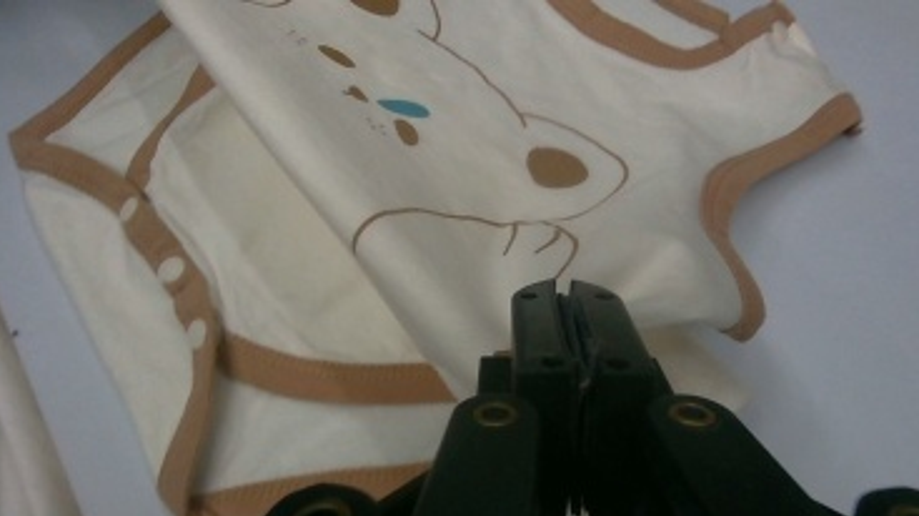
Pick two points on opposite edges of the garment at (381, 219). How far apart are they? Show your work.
True size ≈ 27.6 cm
Endpoints: (75, 298), (852, 100)
Apparent size = √((852 − 75)² + (298 − 100)²) = 802 px
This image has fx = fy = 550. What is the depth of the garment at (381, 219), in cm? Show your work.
Depth = focal length × true size ÷ apparent size = 550 × 27.6 ÷ 802 = 18.9 cm
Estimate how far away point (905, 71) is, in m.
0.22
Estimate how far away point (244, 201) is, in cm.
18.5
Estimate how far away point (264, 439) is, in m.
0.15
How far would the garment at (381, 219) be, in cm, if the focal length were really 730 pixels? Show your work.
Depth = focal length × true size ÷ apparent size = 730 × 27.6 ÷ 802 = 25.1 cm
